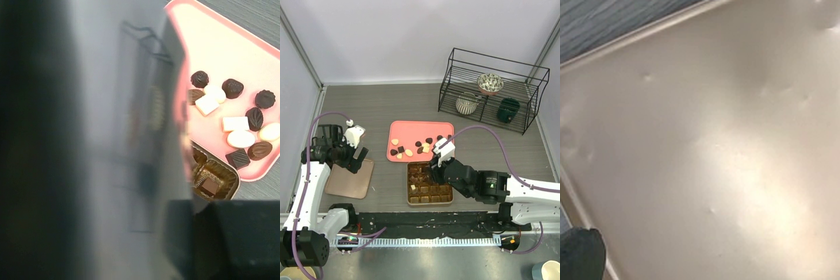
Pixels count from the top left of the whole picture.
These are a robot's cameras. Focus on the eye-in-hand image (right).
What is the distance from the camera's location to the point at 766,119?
0.873 feet

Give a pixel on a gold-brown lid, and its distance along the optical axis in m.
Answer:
(731, 158), 0.276 m

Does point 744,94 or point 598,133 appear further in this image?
point 598,133

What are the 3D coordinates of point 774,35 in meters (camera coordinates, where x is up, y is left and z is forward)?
(0.049, -0.036, 0.255)

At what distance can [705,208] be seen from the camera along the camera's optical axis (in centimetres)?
28.7

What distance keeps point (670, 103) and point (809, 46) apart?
7.5 cm

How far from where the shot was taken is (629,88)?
27.8 centimetres

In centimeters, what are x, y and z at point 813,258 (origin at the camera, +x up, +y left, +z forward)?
(-6.5, -6.2, 28.1)

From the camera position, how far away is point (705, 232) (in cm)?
29.1

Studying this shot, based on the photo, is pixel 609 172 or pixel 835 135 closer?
pixel 835 135

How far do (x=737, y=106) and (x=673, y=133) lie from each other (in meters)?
0.037

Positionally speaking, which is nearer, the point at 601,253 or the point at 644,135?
the point at 601,253

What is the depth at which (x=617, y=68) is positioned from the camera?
10.88 inches

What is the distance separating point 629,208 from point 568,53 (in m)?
0.087

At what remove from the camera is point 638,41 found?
0.886ft

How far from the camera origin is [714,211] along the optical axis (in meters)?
0.286

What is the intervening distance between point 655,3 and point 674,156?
0.252 feet

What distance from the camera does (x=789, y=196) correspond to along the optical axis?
0.901ft
